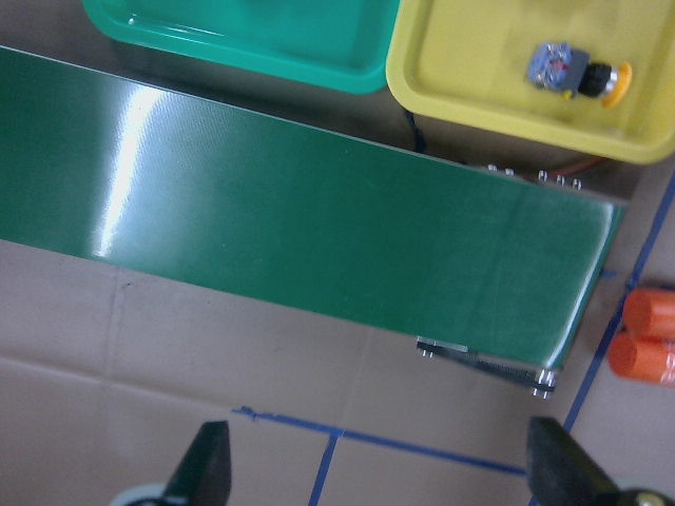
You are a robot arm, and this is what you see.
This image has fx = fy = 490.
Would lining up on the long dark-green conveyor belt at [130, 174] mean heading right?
No
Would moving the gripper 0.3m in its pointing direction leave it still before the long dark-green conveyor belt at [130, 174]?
No
